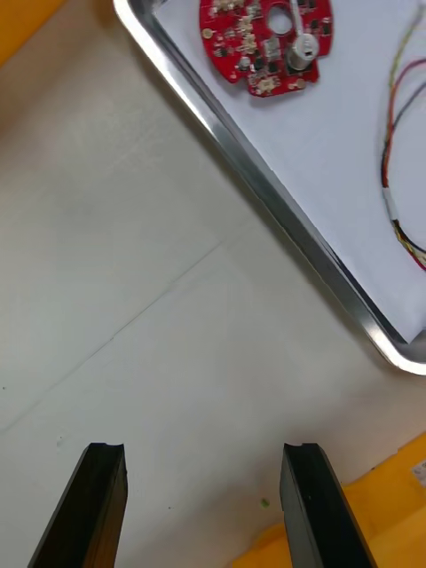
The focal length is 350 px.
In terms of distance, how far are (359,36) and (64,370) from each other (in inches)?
12.82

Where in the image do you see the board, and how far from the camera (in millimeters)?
(257,44), 234 millimeters

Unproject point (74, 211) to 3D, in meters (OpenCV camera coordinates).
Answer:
(-0.097, -0.053, 0.259)

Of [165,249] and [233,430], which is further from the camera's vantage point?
[233,430]

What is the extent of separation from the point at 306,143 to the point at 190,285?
132mm

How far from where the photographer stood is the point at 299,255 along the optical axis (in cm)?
26.1

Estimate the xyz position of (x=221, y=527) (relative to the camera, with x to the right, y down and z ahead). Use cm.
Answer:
(1.3, 20.5, 29.1)

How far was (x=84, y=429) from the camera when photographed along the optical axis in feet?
0.940

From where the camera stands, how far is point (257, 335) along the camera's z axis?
270mm

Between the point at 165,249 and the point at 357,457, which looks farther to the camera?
the point at 357,457

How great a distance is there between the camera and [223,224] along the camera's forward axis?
0.848 feet

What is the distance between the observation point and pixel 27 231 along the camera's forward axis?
262 mm

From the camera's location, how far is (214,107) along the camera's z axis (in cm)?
24.6

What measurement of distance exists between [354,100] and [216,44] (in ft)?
0.339

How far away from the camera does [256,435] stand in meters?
0.282

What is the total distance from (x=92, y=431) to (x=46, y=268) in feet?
0.453

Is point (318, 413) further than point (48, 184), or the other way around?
point (318, 413)

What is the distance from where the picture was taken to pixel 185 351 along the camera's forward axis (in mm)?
273
